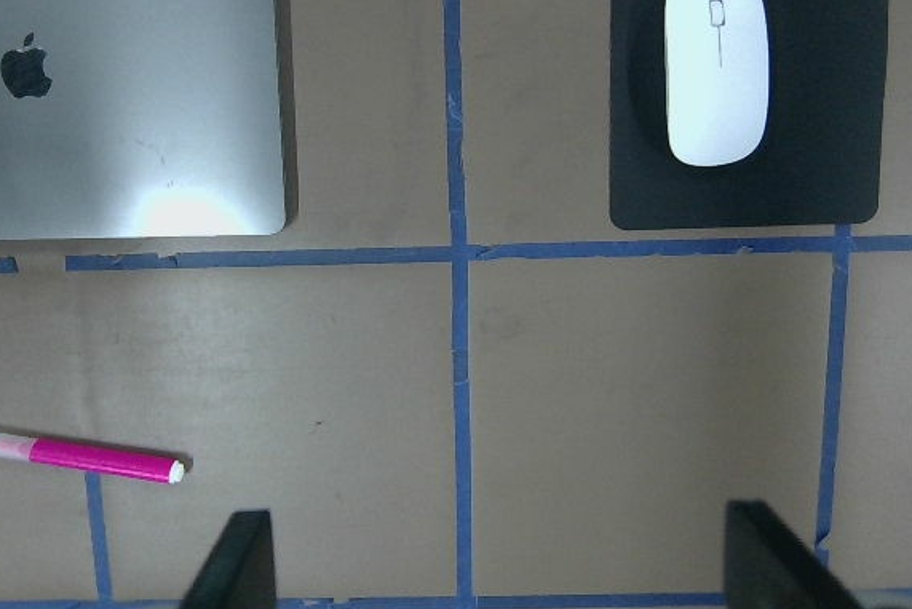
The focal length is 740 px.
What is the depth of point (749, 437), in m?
0.480
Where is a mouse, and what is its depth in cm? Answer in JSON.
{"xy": [714, 13], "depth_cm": 42.0}
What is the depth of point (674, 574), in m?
0.496
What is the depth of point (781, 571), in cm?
12.0
